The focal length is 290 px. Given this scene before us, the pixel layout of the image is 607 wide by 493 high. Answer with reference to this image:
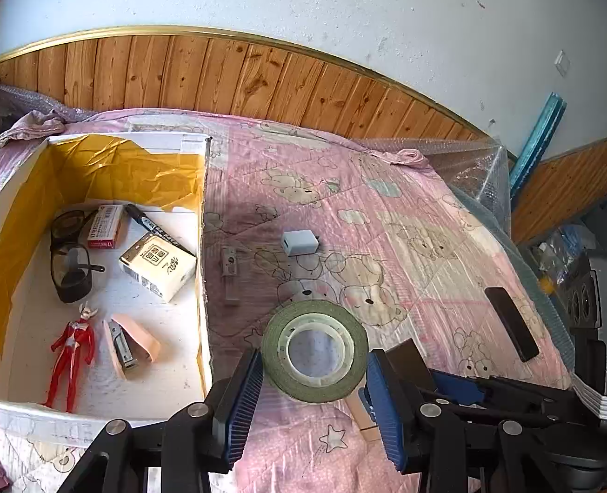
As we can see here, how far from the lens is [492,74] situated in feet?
2.087

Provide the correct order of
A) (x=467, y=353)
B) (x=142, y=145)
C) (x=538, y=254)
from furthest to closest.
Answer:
(x=538, y=254) → (x=467, y=353) → (x=142, y=145)

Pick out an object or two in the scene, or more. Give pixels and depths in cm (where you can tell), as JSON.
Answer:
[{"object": "white charger", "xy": [299, 243], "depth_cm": 38.3}, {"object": "box", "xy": [203, 264]}, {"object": "bed", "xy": [407, 227], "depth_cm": 55.2}]

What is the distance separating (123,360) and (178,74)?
2.026ft

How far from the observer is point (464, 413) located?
9.4 cm

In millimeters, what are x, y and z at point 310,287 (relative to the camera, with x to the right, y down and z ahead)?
(8, 51, 354)

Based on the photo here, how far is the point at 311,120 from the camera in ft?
2.312

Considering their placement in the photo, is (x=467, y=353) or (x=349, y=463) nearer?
(x=349, y=463)

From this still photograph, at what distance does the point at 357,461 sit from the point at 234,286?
22.9 centimetres

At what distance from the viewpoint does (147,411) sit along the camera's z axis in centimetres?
18.9

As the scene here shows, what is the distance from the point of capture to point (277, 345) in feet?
0.381

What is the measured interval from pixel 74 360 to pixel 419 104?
35.94 inches

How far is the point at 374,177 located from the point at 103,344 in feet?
2.108

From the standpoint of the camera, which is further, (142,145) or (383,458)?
(142,145)

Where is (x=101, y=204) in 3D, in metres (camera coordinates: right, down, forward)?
(-0.278, -0.067, 0.322)

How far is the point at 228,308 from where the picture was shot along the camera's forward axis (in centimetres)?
29.6

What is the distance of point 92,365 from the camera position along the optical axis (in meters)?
0.196

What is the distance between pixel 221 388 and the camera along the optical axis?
0.088 m
